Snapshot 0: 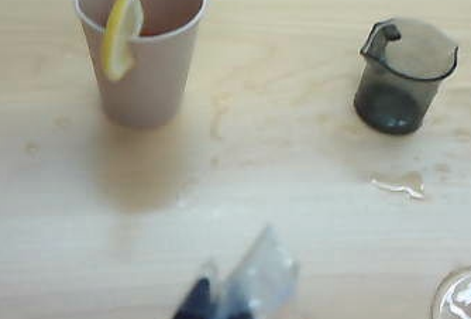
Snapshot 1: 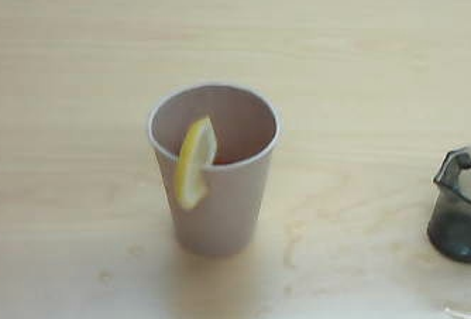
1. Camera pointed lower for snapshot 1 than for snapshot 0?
No.
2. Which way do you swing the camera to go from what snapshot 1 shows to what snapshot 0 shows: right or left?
Right.
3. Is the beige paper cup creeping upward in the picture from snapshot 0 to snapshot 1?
No.
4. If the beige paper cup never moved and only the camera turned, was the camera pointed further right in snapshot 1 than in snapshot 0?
No.
